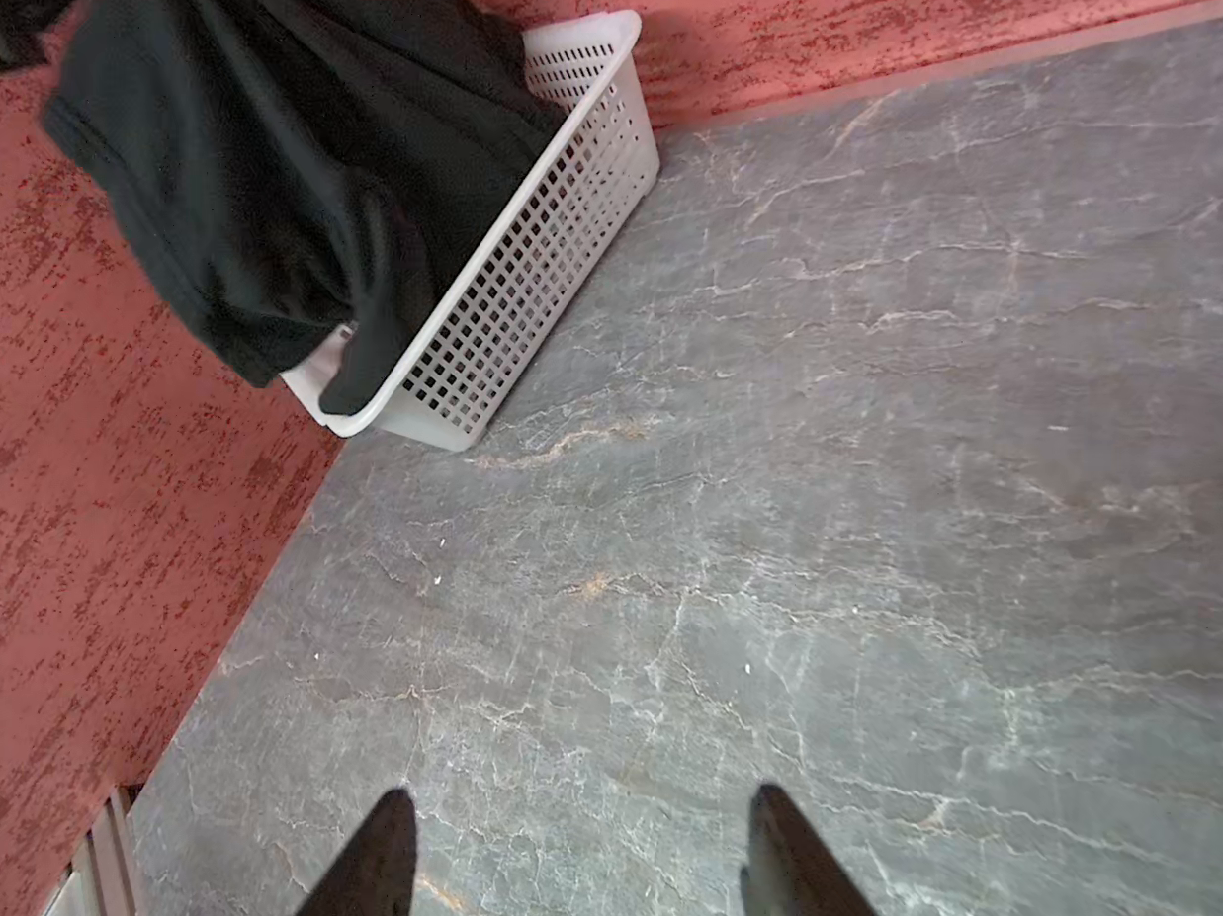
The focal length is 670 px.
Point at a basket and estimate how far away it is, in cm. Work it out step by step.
Location: (466, 358)
Endpoints: (365, 428), (632, 50)
Size in the image = √((632 − 365)² + (428 − 50)²) = 463 px
True size ≈ 30.5 cm
Distance = focal length × true size ÷ size in the image = 670 × 30.5 ÷ 463 = 44.1 cm
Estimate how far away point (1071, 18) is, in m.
0.37
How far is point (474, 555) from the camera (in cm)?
47.0
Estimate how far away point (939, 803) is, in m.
0.24
